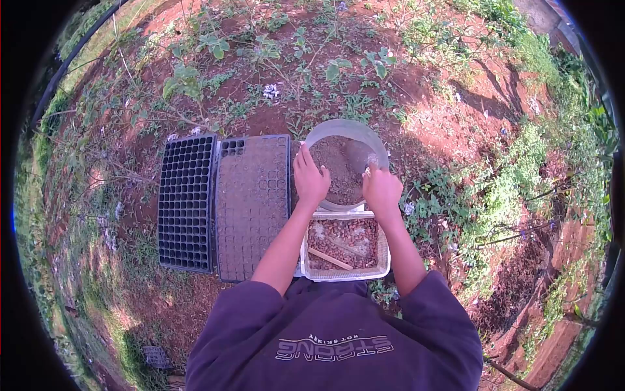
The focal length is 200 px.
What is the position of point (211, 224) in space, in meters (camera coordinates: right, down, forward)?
(-0.412, 0.105, 0.673)

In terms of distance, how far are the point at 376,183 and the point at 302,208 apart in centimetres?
17.2

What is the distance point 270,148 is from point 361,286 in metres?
0.548

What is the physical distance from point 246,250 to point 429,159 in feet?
5.232

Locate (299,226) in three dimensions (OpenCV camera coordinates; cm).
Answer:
(-4.5, 6.2, 42.0)

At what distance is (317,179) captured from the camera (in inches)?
19.25

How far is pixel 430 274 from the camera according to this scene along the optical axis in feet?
1.142

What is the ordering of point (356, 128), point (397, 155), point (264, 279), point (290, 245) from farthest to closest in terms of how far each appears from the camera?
point (397, 155) → point (356, 128) → point (290, 245) → point (264, 279)

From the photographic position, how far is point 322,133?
56.5 centimetres

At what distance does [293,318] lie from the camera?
0.917ft

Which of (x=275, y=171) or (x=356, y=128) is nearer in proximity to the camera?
(x=356, y=128)

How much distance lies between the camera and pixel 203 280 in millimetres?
1348

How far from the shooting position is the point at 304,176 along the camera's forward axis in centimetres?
48.9

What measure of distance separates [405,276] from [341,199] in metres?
0.297

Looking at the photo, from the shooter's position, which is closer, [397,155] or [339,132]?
[339,132]

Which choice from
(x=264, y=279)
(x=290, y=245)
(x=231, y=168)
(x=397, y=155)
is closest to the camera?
(x=264, y=279)

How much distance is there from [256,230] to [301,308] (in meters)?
0.387

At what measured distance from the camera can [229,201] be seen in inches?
25.70

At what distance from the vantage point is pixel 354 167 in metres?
0.607

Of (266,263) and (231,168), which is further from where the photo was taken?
(231,168)

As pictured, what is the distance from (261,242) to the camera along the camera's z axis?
637 mm

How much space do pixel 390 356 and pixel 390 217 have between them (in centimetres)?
26.3

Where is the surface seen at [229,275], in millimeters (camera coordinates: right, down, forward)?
(-321, 276, 614)
